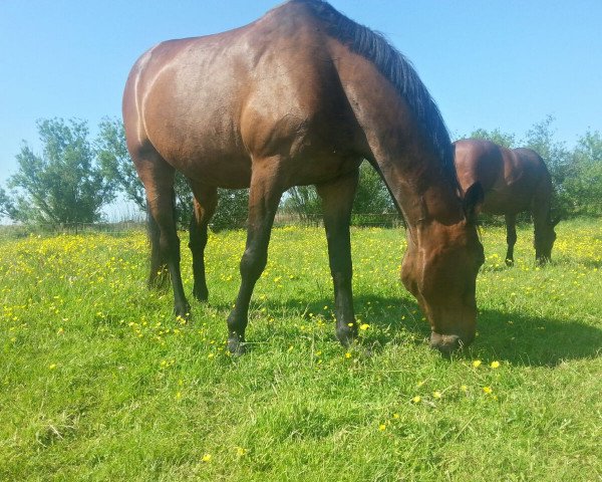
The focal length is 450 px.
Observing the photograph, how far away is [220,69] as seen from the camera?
3.85 meters

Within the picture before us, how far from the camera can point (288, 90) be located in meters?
3.30

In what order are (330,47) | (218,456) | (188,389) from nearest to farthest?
(218,456) → (188,389) → (330,47)

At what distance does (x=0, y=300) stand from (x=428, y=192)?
175 inches

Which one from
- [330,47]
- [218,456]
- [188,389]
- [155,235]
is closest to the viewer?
[218,456]

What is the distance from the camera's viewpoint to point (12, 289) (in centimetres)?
517

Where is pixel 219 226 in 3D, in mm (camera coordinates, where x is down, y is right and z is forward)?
(-741, -4163, 22828)

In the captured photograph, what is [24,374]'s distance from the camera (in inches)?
124

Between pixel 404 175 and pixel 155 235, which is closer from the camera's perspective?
pixel 404 175

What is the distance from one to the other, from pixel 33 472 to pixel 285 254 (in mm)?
7906

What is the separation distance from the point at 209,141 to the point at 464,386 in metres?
2.78

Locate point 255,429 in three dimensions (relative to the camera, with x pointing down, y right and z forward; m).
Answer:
(1.00, -0.24, 2.38)

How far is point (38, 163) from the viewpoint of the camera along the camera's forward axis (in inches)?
1342

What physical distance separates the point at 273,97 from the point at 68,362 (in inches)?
97.4

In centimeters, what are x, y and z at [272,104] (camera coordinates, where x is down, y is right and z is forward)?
(-101, -21, 334)

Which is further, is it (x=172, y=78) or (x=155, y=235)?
(x=155, y=235)

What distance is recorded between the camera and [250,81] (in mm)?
3574

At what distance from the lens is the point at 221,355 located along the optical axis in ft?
11.2

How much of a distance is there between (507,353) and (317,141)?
2233 millimetres

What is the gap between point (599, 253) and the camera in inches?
405

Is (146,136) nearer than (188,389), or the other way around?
(188,389)

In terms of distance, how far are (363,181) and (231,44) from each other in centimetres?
2432

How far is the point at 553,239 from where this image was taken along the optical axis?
8609 mm
